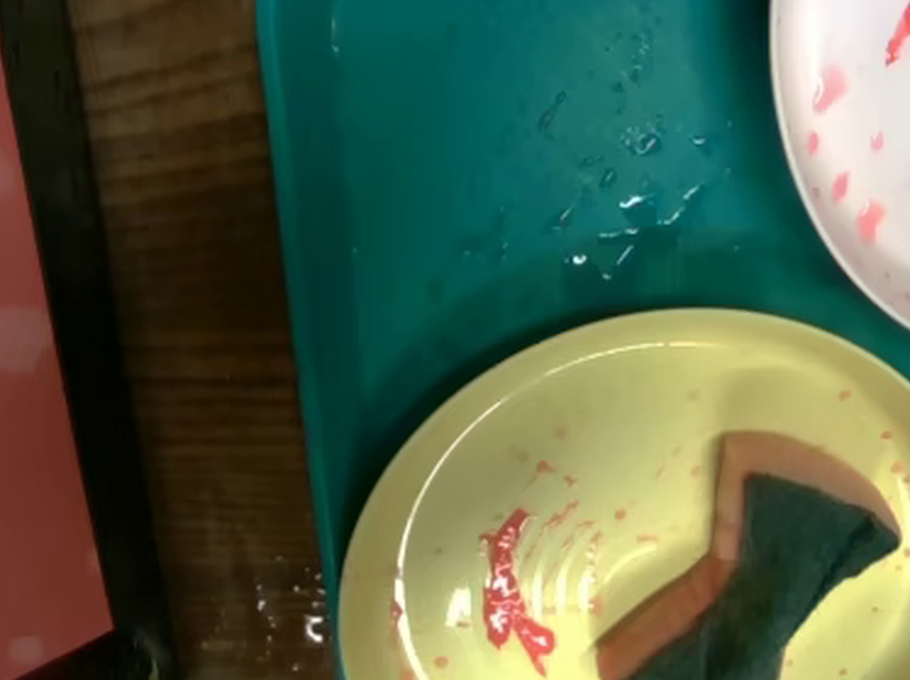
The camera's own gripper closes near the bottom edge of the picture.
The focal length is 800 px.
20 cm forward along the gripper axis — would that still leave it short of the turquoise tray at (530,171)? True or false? false
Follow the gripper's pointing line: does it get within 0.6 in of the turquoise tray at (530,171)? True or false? false
